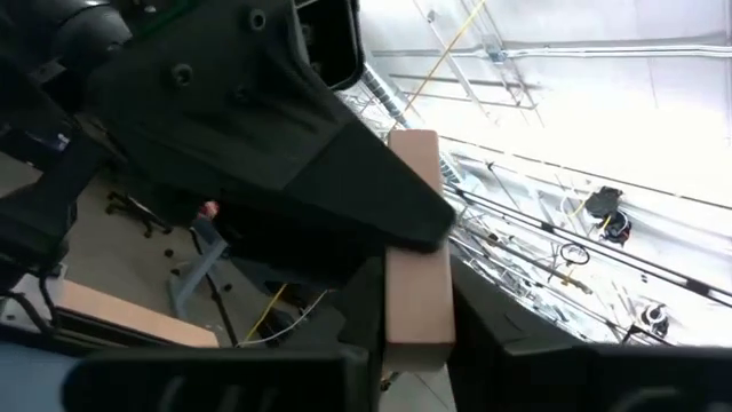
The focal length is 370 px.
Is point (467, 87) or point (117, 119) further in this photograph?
point (467, 87)

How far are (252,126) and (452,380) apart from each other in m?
0.075

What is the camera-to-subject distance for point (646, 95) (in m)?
2.571

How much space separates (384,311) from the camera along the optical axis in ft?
0.262

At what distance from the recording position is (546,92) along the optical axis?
317.6cm

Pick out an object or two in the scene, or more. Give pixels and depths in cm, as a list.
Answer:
- block (419, 300): 8.1 cm

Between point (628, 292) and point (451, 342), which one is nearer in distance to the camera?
point (451, 342)

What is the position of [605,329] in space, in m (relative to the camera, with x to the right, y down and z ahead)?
(2.898, 1.474, 4.442)

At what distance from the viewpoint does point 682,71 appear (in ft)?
7.502

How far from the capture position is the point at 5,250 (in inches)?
15.77

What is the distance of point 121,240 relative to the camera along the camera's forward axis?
2.867 meters

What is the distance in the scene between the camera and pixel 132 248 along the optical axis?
286.7cm

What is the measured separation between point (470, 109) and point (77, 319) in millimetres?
4122

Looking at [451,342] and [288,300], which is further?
[288,300]

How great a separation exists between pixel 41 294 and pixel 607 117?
138.94 inches

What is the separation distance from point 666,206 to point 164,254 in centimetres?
445.3

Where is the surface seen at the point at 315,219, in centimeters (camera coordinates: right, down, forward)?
(-1.2, 0.3, 8.7)

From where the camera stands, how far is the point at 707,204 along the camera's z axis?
2.996m
